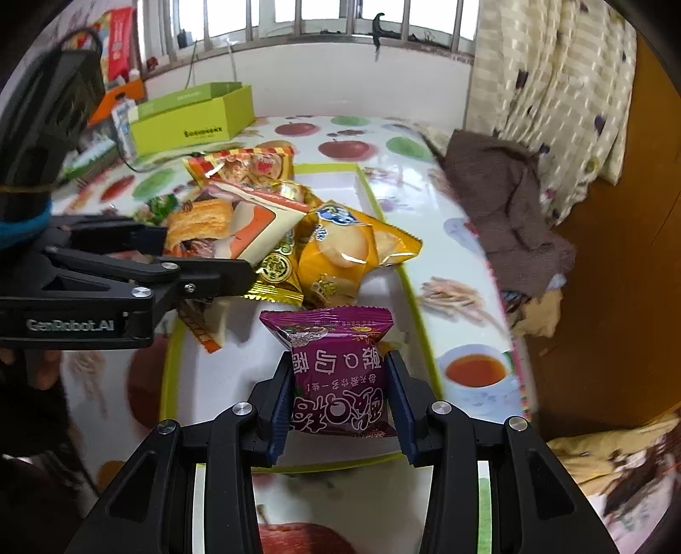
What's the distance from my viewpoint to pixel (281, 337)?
about 11.0 centimetres

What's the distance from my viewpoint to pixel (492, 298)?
about 20.1 centimetres

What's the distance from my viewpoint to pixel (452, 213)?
about 27.1 centimetres

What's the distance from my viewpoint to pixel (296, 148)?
about 38.2 centimetres

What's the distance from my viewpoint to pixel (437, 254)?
about 22.9 centimetres

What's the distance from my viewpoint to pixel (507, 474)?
about 4.8 centimetres

